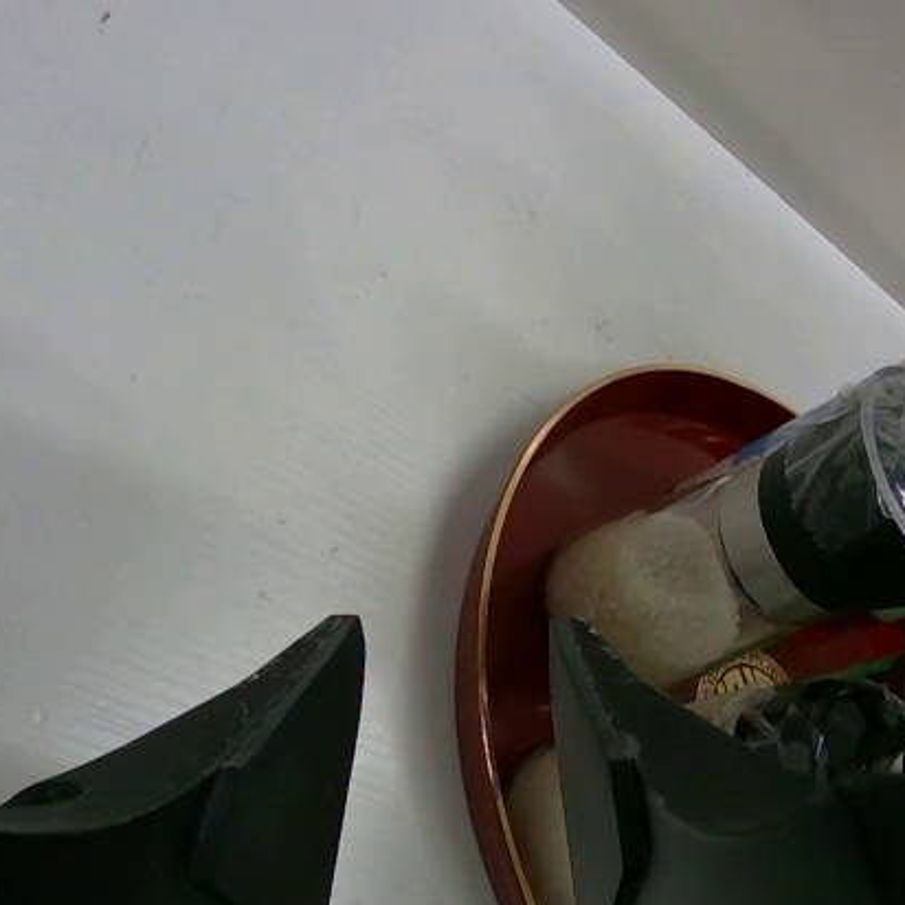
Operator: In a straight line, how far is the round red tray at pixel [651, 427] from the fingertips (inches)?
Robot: 9.6 inches
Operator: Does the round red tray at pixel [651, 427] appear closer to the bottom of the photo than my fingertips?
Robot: no
